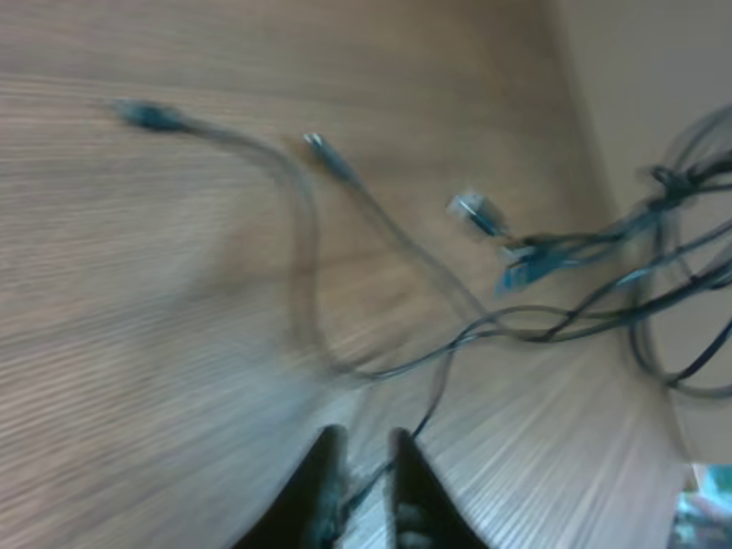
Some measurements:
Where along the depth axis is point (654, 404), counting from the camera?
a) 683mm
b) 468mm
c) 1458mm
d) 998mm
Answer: a)
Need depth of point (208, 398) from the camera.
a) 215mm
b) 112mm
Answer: a)
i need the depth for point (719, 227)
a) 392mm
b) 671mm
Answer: b)
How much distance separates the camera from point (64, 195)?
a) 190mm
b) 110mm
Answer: a)
